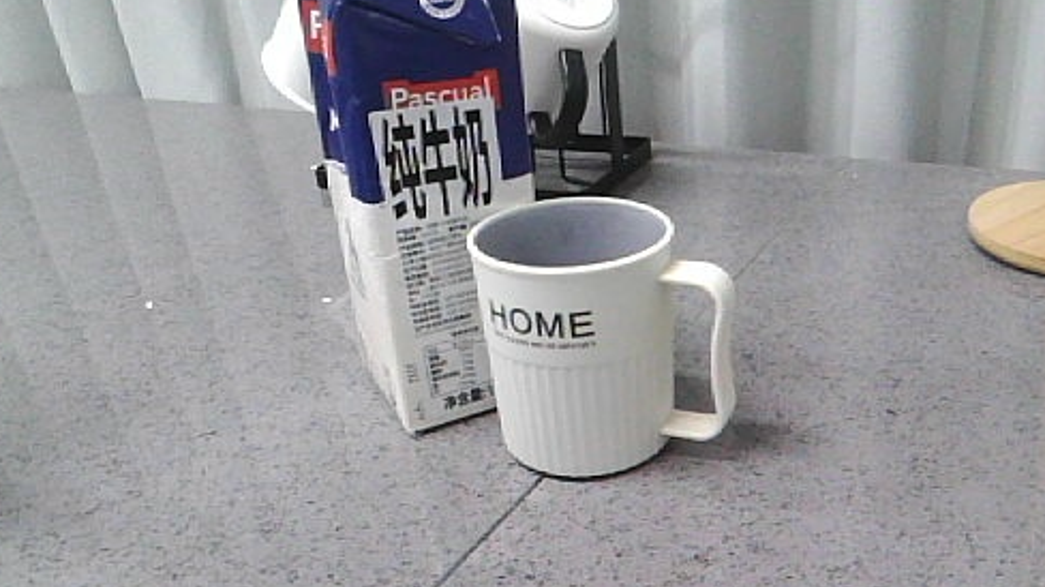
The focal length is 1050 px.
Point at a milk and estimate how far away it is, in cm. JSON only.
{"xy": [422, 170], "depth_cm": 41.9}
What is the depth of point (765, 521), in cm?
41.1
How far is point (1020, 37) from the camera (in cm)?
74.1
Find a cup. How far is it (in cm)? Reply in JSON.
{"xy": [583, 335], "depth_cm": 40.4}
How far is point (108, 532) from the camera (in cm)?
42.5
